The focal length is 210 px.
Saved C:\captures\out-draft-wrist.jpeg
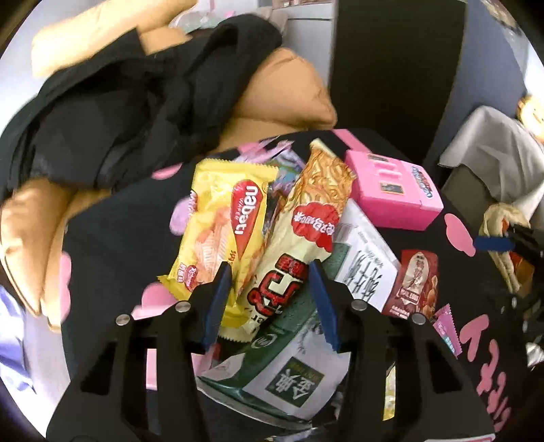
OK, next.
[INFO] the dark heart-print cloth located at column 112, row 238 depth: 17.5cm
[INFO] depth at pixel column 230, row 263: 12.1cm
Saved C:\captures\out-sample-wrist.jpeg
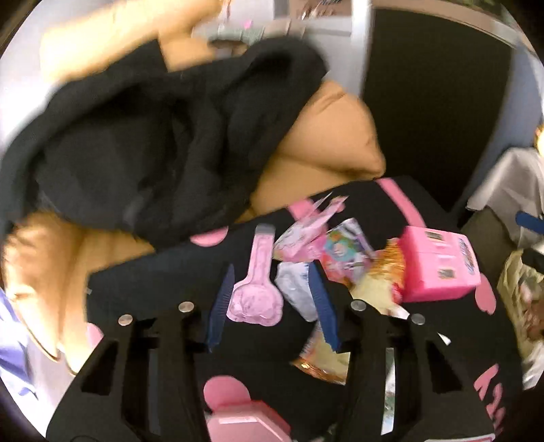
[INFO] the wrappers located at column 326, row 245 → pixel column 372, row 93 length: 59.1cm
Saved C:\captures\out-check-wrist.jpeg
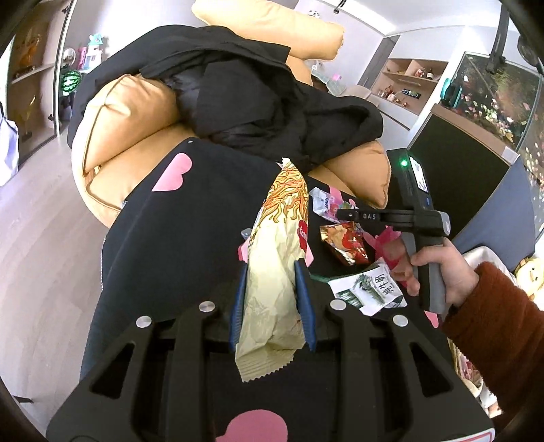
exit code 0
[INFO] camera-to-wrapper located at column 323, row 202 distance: 33.4cm
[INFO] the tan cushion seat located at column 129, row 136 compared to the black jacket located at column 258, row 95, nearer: The tan cushion seat
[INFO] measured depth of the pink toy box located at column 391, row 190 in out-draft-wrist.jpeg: 17.2cm
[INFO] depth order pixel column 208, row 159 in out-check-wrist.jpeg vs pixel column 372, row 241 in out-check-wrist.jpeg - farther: Pixel column 372, row 241 in out-check-wrist.jpeg
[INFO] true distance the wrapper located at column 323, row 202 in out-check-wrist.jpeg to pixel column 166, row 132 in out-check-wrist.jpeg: 34.1cm
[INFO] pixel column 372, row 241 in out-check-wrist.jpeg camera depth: 34.0cm
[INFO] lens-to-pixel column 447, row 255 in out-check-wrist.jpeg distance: 18.0cm
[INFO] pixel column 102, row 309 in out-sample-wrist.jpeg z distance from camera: 14.8cm
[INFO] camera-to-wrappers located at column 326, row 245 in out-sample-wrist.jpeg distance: 20.3cm
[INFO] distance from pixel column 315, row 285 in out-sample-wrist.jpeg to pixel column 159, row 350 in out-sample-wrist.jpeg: 8.0cm
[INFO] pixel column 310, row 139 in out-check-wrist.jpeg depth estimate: 47.5cm
